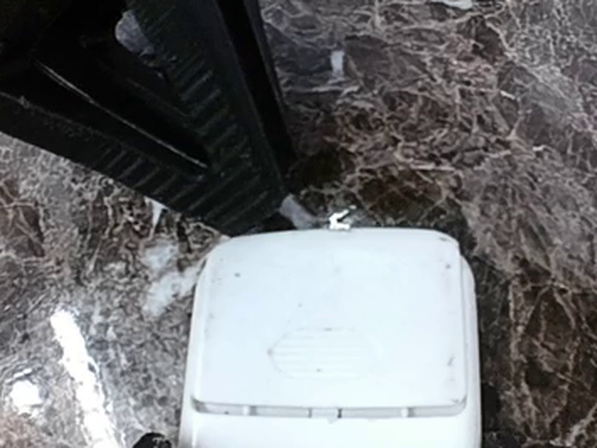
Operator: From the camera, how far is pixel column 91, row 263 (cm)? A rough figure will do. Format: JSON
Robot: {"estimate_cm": 14}
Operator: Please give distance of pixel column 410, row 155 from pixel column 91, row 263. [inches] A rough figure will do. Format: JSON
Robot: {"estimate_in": 3}
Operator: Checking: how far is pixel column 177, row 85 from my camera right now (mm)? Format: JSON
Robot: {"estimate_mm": 100}
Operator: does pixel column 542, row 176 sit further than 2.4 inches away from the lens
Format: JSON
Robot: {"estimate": true}
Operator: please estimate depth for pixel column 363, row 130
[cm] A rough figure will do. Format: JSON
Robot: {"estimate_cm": 14}
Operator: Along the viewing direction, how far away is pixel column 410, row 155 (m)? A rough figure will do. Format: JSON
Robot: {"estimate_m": 0.13}
